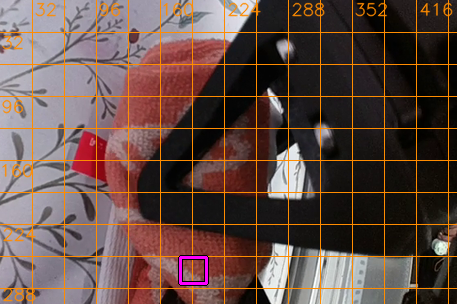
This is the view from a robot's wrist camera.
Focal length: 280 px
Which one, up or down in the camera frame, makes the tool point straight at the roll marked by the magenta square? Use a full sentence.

Going by the hand-eye camera, the hand must shift toward the roll marked by the magenta square up.

